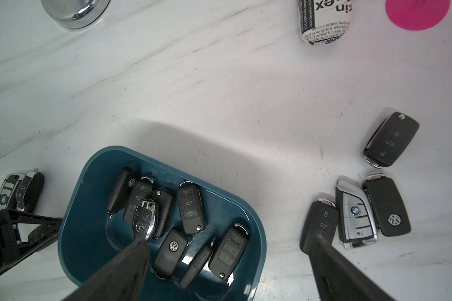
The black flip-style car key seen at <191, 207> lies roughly 0.152 m from the fingertips.
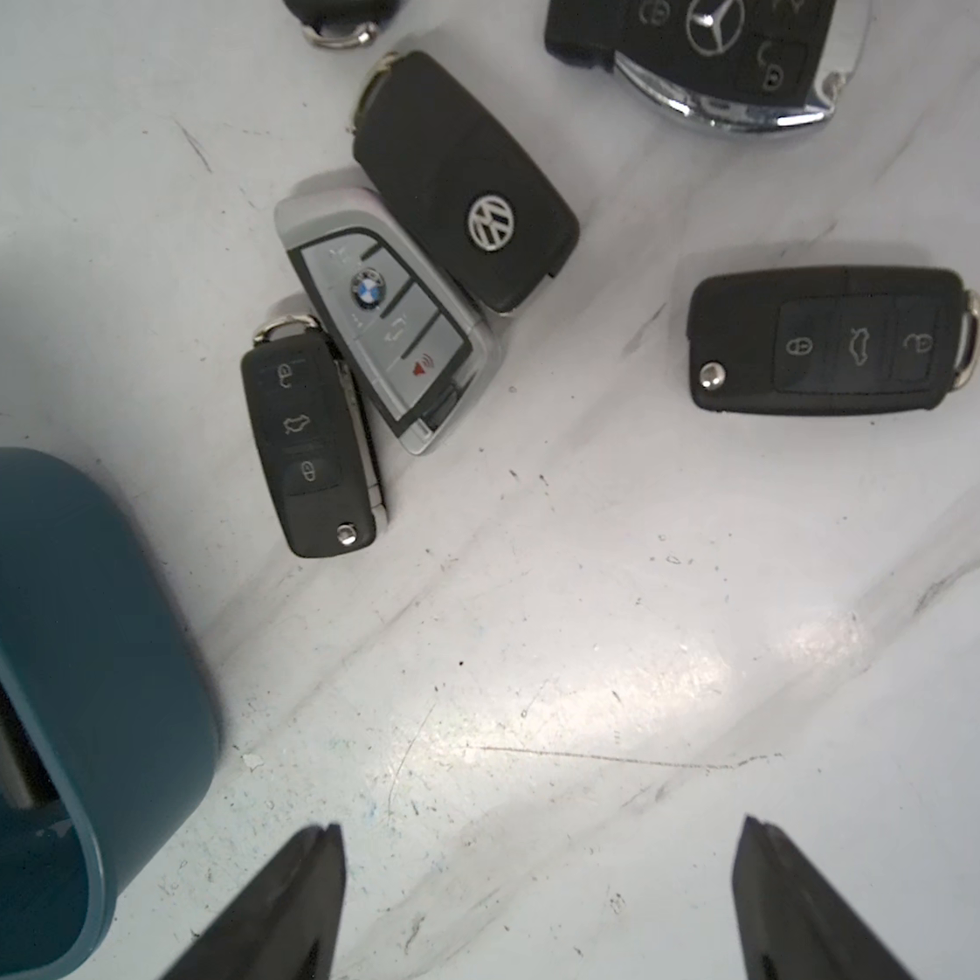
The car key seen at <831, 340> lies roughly 0.124 m from the fingertips.
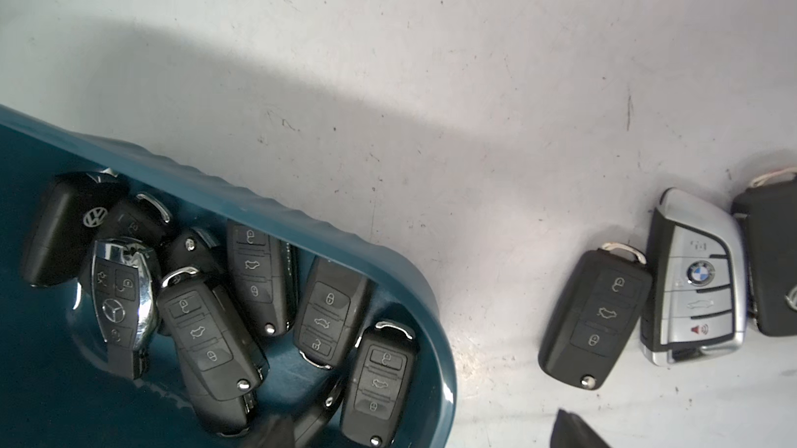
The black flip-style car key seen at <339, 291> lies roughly 0.085 m from the fingertips.
